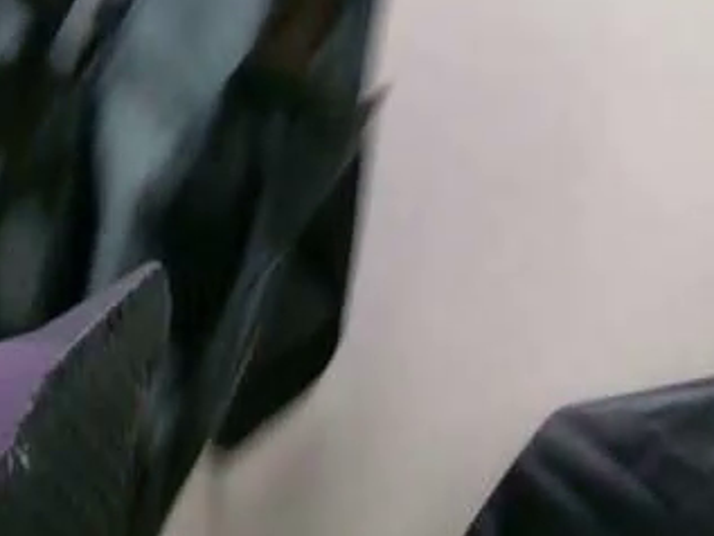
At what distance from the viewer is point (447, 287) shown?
18.25 inches

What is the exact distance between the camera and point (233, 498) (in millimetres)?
513

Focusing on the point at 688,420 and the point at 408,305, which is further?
the point at 408,305

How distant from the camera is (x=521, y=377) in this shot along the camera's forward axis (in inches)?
16.40

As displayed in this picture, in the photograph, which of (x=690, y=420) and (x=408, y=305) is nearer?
(x=690, y=420)

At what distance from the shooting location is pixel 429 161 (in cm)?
50.4

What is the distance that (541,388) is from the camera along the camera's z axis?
16.02 inches

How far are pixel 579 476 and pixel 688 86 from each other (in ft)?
0.607

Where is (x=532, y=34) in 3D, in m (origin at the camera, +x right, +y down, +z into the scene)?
(0.118, -0.117, 0.487)

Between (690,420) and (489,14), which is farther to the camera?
(489,14)

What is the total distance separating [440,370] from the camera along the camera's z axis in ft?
1.470

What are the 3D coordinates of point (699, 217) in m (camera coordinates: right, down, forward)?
(0.186, -0.021, 0.386)

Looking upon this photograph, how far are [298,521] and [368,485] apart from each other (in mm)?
55

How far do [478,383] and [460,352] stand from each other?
2.1 cm

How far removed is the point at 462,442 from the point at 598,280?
0.104 m

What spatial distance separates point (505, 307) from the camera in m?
0.437

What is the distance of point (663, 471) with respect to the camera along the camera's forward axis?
0.337 meters

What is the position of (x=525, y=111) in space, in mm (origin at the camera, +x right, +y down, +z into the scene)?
(110, -76, 471)

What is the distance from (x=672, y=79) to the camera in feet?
1.378

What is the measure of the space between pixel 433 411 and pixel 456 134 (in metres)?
0.146

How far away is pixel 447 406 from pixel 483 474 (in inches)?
1.57
